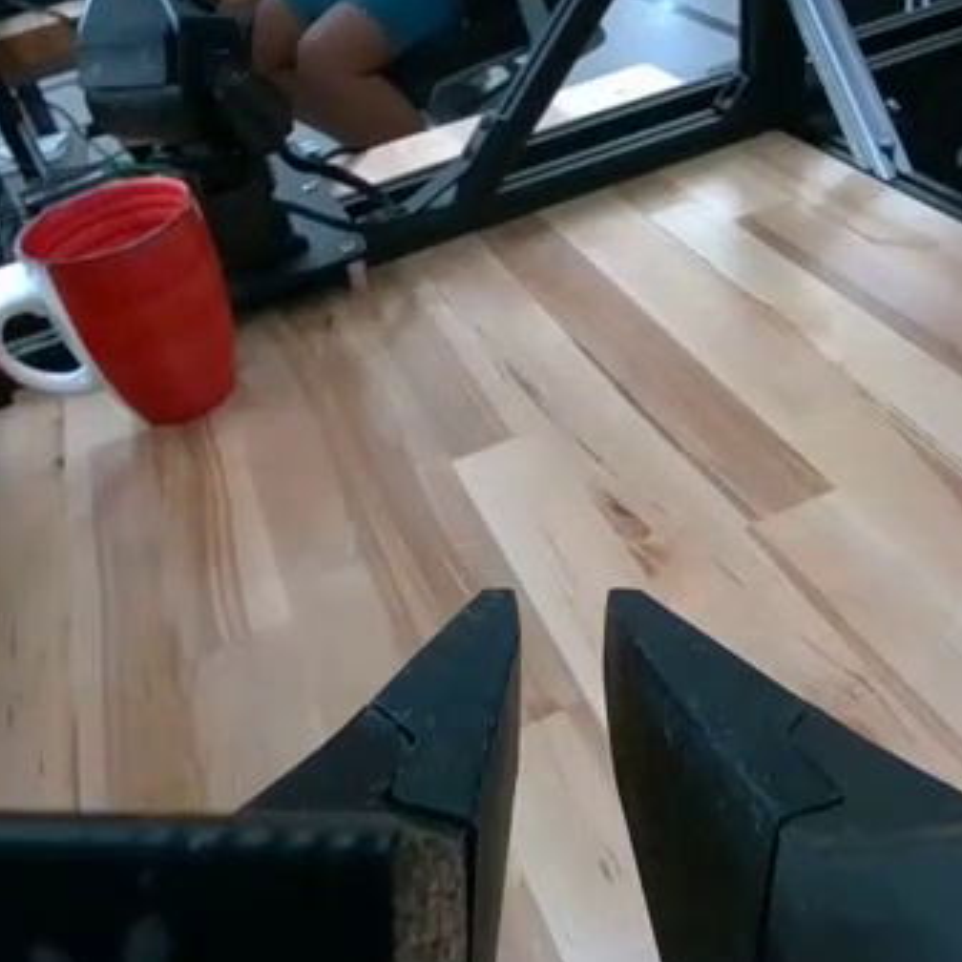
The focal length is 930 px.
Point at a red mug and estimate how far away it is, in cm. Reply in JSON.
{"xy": [127, 279], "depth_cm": 42.6}
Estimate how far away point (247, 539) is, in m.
0.41
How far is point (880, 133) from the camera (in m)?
0.56
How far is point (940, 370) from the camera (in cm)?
41.6
